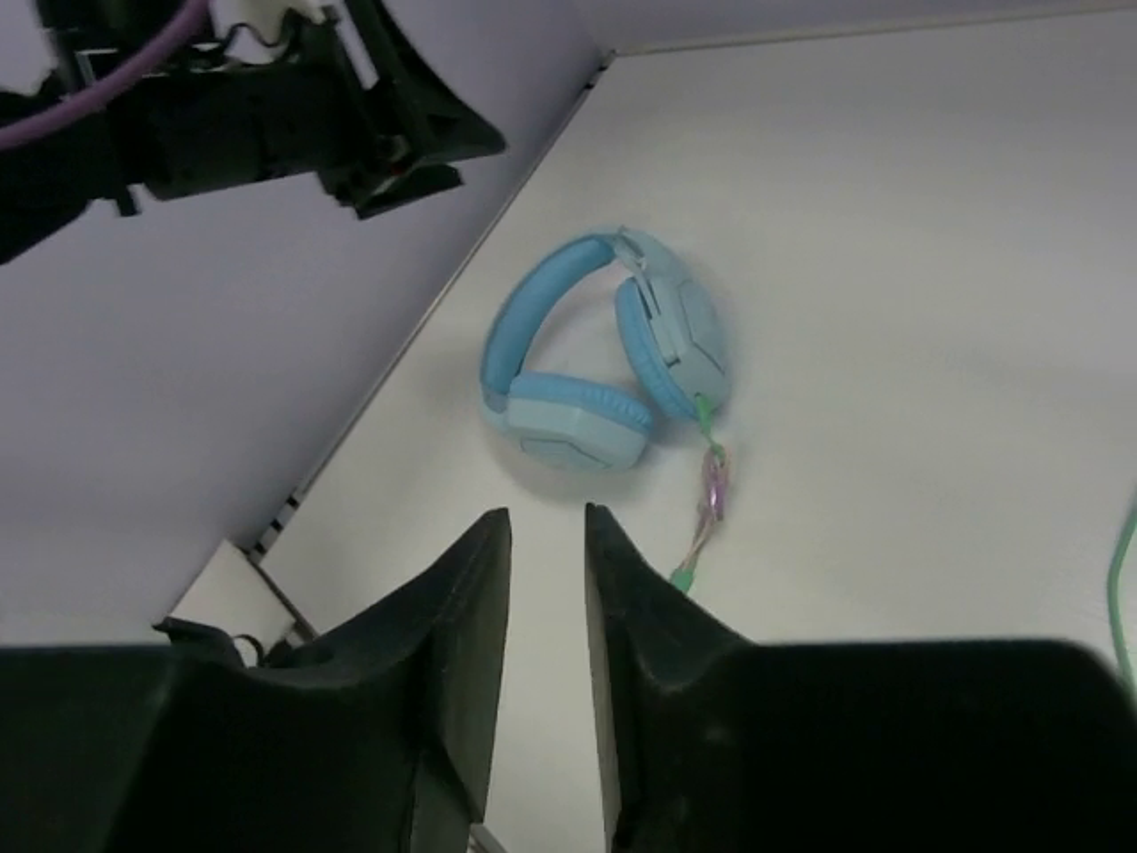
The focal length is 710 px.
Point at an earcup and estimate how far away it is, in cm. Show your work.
Pixel: (636, 338)
Edge pixels: (616, 291), (680, 418)
Size in the image = √((680 − 616)² + (418 − 291)²) = 142 px
Real size ≈ 9.5 cm
Depth = focal length × real size / size in the image = 710 × 9.5 / 142 = 47.5 cm
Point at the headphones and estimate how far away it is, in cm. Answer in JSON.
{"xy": [571, 422], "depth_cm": 46.1}
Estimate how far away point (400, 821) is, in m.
0.06
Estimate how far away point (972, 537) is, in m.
0.37
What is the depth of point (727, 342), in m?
0.52
